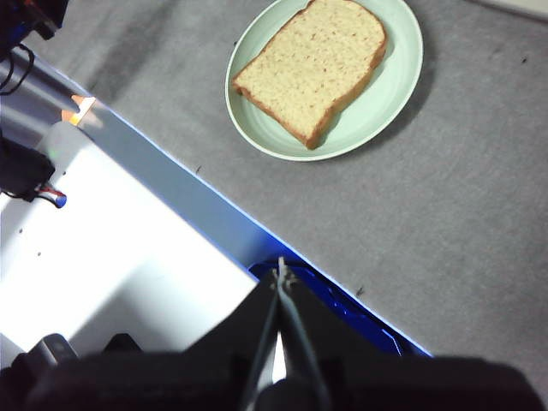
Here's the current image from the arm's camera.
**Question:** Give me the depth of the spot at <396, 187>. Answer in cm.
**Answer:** Roughly 35.0cm from the viewpoint.

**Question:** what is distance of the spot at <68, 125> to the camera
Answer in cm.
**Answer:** I'd estimate 52.5cm.

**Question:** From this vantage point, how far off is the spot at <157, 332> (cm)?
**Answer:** Roughly 39.8cm from the viewpoint.

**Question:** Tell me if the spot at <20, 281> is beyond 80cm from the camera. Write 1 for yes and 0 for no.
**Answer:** 0

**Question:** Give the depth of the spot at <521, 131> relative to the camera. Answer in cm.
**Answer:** It's roughly 32.5cm from the lens.

